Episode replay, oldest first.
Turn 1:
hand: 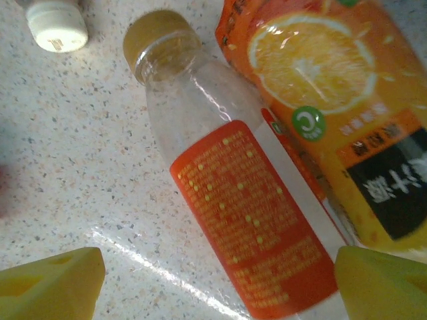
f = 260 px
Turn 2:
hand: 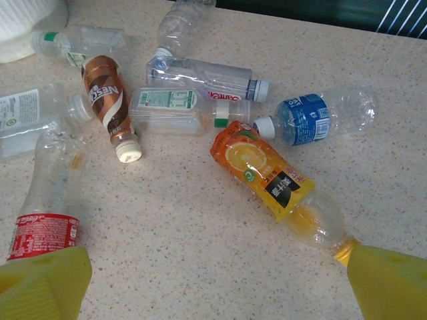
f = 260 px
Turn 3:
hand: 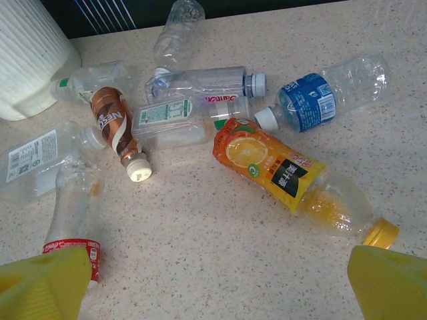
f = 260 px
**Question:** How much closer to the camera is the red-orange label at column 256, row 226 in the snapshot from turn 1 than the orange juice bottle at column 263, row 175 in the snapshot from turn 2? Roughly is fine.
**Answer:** 0.20 meters.

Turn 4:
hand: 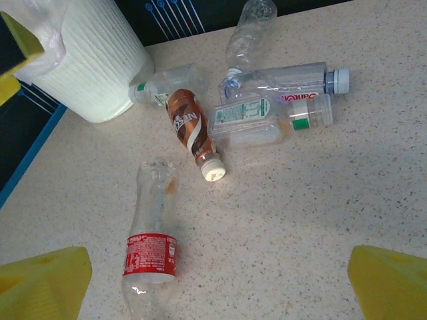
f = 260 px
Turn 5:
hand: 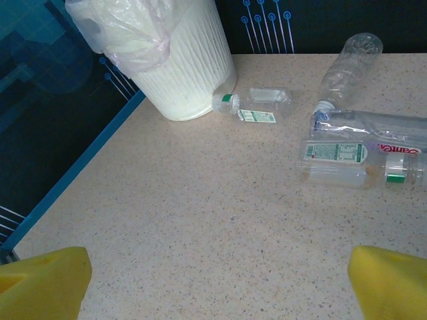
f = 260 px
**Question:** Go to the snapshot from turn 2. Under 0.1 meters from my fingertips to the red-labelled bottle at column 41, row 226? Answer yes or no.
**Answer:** No.

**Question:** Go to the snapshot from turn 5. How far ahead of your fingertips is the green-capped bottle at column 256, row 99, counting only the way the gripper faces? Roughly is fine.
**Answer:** About 0.42 meters.

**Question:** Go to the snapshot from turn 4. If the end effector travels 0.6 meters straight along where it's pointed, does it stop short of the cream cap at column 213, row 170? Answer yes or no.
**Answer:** No.

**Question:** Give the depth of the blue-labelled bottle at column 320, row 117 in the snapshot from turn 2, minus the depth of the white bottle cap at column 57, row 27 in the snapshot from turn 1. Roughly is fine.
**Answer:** 0.16 meters.

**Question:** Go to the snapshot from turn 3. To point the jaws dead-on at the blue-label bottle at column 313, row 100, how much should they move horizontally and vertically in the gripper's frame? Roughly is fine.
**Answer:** 0.11 meters right / 0.00 meters up.

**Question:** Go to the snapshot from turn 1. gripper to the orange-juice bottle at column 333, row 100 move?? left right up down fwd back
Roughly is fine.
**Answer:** 0.04 meters right / 0.05 meters up / 0.03 meters forward.

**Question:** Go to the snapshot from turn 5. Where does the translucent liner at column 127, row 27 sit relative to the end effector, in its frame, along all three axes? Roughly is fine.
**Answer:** 0.15 meters left / 0.08 meters up / 0.41 meters forward.

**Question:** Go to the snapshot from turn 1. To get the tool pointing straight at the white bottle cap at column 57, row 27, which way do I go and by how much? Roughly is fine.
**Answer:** 0.10 meters left / 0.08 meters up.

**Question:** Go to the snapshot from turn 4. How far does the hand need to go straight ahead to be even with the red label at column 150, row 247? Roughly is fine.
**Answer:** About 0.16 meters.

